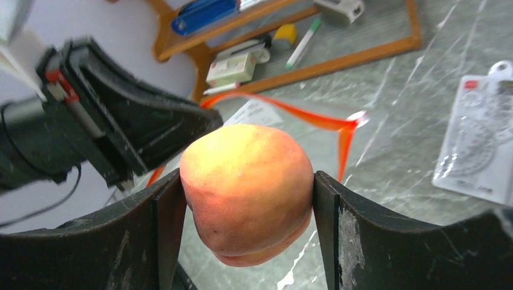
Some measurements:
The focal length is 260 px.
[request] How wide do my fingers need to spread to hold the peach ball @ (245, 188)? (Unit: centimeters)
[reply] 6 centimetres
